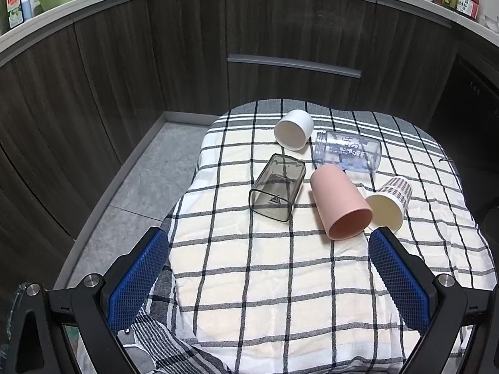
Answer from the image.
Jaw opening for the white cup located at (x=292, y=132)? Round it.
7 centimetres
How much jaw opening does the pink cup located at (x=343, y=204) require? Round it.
7 centimetres
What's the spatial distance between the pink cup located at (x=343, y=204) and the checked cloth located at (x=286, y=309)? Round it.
16 centimetres
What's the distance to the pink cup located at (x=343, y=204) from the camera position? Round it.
32 centimetres
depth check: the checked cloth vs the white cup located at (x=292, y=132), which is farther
the white cup
